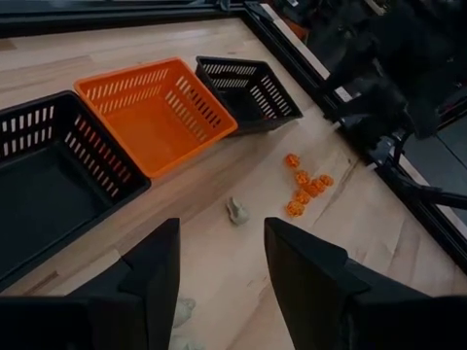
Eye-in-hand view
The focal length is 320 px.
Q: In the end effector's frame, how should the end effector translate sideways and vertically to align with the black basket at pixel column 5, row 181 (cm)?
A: You'd move 17.3 centimeters to the left and 3.7 centimeters down.
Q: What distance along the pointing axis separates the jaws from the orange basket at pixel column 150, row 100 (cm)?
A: Roughly 30.6 centimeters ahead of the tips.
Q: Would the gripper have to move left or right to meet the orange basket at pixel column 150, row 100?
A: The orange basket at pixel column 150, row 100? left.
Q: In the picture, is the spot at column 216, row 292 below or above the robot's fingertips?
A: The spot at column 216, row 292 appears below the robot's fingertips in the picture.
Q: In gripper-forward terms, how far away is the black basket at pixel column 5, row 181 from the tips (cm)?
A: That'd be 14.8 centimeters.
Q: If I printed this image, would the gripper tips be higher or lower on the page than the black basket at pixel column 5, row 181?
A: In the image, the gripper tips appear lower than the black basket at pixel column 5, row 181.
